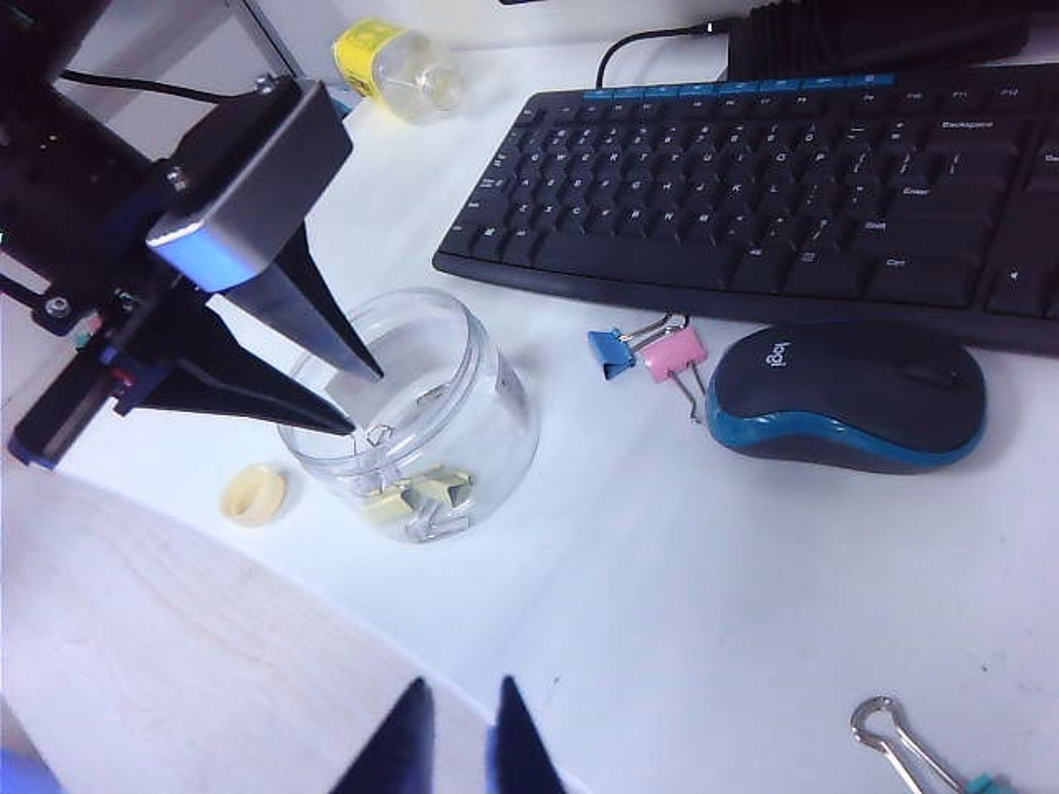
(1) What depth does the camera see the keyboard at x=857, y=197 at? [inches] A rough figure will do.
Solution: 13 inches
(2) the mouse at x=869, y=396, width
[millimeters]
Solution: 55 millimeters
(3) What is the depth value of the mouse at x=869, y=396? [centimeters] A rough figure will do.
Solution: 26 centimeters
